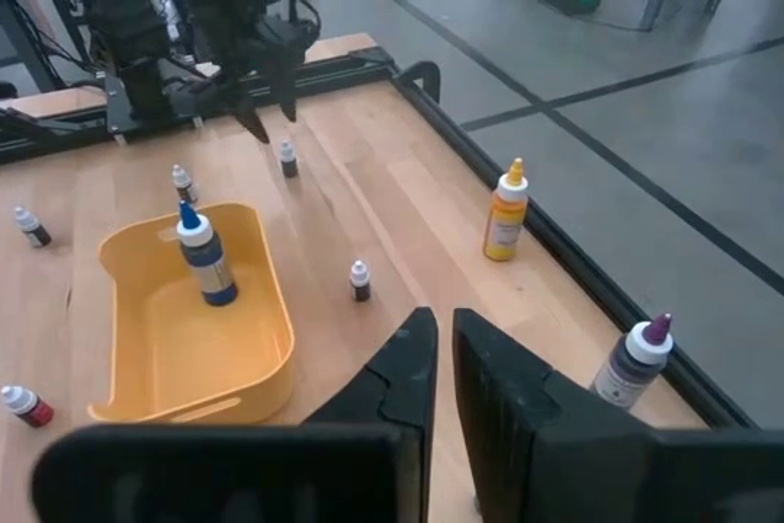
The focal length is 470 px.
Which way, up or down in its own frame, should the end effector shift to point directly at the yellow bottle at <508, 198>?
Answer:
Down.
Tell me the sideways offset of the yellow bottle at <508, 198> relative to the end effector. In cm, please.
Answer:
Right 10 centimetres.
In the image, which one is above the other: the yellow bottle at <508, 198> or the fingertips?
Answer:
The yellow bottle at <508, 198>.
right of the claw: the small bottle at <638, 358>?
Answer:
Yes.
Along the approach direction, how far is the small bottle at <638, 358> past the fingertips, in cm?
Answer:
19 centimetres.
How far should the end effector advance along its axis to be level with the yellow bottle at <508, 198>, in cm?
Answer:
35 centimetres.
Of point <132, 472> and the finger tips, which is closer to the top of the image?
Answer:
The finger tips.
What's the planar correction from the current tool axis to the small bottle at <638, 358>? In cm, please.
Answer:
Right 16 centimetres / down 12 centimetres.
